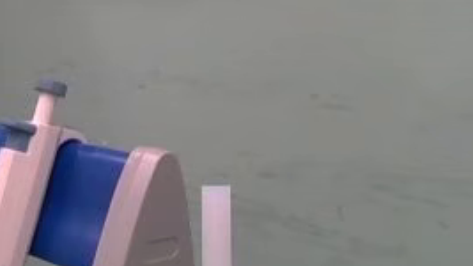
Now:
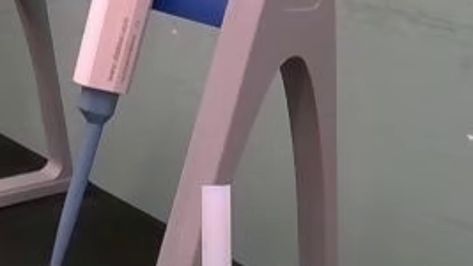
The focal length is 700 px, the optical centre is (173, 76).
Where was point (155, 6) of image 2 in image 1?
[31, 252]
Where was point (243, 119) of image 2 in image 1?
out of view
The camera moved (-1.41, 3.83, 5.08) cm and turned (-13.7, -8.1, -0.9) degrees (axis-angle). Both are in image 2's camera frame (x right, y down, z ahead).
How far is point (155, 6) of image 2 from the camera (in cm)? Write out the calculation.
In image 1: (31, 252)
Lens distortion: small
Without the rotation = (31, 252) rotated by (13.7, 8.1, 0.9) degrees = (134, 78)
Parallax in y = 78 - 6 = 72 px
Pixels from centre = 78 - 76 = 2 px
Depth = (focal length * move down - pixels from centre * move ahead) / parallax = (700 * 3.83 - 2 * 5.08) / 72 = (2681 - 10.16) / 72 = 2670.84 / 72 = 37.1 cm
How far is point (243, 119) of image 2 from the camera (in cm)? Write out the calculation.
In image 1: out of view, so can't triangulate
Estimated depth ~ 31.7 cm
